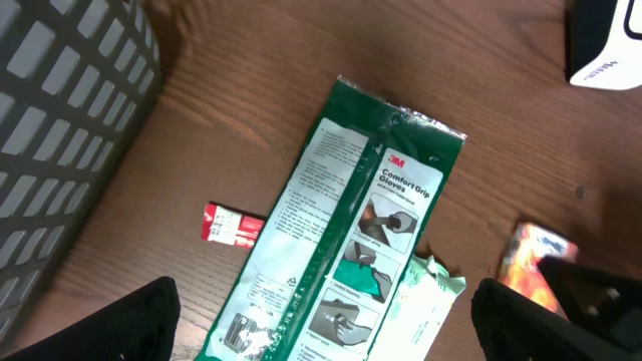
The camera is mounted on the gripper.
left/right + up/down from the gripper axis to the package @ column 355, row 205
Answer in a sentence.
Move the gripper 0.030 m to the right and 0.079 m down.
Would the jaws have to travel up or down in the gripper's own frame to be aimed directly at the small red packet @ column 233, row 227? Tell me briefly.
Go down.
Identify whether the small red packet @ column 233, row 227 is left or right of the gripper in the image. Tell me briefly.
That's left.
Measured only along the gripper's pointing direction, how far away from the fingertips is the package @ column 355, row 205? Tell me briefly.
0.189 m more.
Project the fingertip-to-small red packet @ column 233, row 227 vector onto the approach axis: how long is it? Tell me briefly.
Approx. 0.188 m.
